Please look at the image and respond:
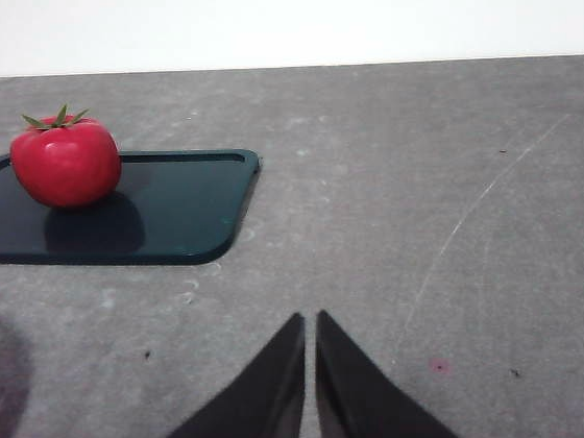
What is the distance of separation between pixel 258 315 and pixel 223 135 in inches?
10.82

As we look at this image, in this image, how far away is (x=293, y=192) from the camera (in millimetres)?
401

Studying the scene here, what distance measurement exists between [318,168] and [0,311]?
266mm

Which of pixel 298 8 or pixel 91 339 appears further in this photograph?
pixel 298 8

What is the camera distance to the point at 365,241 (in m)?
0.337

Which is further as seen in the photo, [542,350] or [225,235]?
[225,235]

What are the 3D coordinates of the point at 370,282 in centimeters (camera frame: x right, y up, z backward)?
(5.1, -4.1, -30.2)

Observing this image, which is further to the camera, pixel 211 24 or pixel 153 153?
pixel 211 24

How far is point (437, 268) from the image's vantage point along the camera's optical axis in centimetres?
30.7

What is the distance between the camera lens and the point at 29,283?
1.074 feet

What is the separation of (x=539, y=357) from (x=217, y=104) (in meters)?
0.462

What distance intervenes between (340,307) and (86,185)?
0.719ft

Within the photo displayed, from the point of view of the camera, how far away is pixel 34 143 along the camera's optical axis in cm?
35.7

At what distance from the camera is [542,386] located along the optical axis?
0.755 ft

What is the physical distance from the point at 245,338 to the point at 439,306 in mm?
116

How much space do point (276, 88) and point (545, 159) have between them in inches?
13.51

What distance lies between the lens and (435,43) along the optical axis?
662 mm

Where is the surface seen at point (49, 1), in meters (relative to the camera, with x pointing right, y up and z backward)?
(-0.345, 0.311, -0.681)

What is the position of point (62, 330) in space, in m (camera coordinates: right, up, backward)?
(-0.138, -0.067, -0.289)

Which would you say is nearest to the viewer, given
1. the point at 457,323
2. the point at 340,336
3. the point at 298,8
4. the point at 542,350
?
the point at 340,336

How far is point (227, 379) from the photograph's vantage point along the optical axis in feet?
0.819

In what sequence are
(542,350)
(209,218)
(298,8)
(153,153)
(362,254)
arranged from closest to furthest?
(542,350) → (362,254) → (209,218) → (153,153) → (298,8)

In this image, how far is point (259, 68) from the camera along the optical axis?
0.702m
